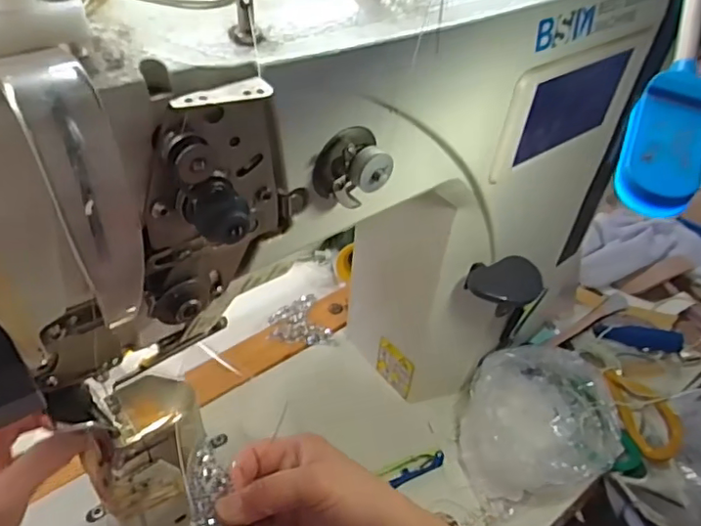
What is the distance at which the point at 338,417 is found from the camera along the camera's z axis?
2.021ft

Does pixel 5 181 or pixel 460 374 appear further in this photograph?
pixel 460 374

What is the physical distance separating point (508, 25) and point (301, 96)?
0.436 feet

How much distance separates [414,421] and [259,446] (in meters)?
0.250

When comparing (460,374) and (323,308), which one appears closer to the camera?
(460,374)

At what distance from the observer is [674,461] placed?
0.542 m

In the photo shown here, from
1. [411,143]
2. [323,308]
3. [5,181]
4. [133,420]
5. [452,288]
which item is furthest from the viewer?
[323,308]

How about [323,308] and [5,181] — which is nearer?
[5,181]

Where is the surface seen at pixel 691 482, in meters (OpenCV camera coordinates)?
(0.329, 0.211, 0.549)

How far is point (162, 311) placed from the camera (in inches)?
10.53

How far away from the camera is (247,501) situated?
338mm

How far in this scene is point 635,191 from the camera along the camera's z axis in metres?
0.205

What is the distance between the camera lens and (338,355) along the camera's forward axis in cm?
62.3

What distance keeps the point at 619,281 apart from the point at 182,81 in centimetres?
66.0

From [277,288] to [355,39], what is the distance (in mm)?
517

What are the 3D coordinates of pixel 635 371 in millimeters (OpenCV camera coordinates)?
(323, 123, 650)

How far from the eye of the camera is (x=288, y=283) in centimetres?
75.7

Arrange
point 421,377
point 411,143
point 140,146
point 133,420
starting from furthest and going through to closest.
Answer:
point 421,377
point 133,420
point 411,143
point 140,146

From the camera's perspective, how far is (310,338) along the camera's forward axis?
64.7cm

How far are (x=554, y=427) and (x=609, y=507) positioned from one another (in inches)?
4.17

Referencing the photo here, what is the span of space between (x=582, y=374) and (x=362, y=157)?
0.362 metres

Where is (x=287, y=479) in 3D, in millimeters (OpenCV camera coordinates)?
(-37, 127, 340)

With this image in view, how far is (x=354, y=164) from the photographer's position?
0.934 ft
